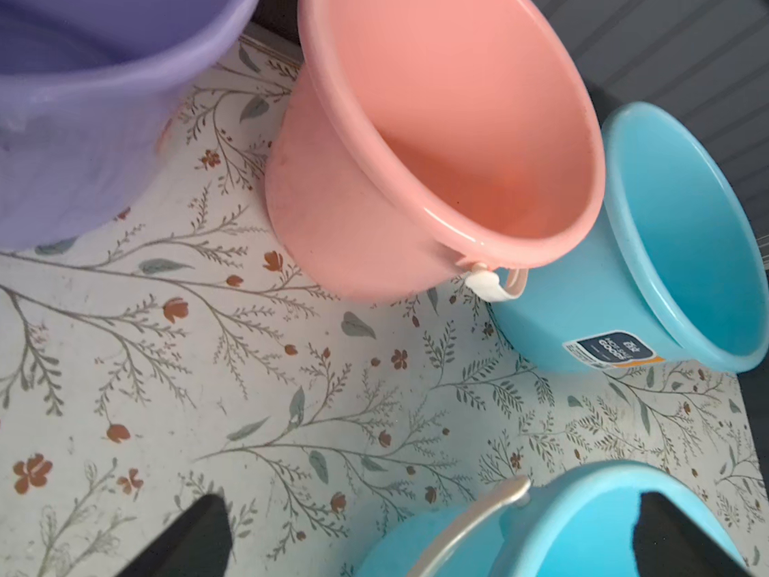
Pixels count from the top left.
**Which direction, right or left, would a robot push the white handle seen at <508, 492> to get it to the light blue bucket seen at <658, 291>?
(A) left (B) right**
B

**Compared to the light blue bucket seen at <658, 291>, is the pink bucket seen at <467, 134> more to the left or to the right in this photo?
(A) left (B) right**
A

**Would carrying the pink bucket seen at <467, 134> to the white handle seen at <508, 492> move it farther from the camera or closer to the camera?
(A) farther (B) closer**
B

**Depth check: is the light blue bucket seen at <658, 291> closer to or farther from the camera than the white handle seen at <508, 492> is? Select closer or farther.
(A) closer (B) farther**
B

**When the light blue bucket seen at <658, 291> is moved to the pink bucket seen at <467, 134>, is the motion up or down in the image?
(A) up (B) down**
A

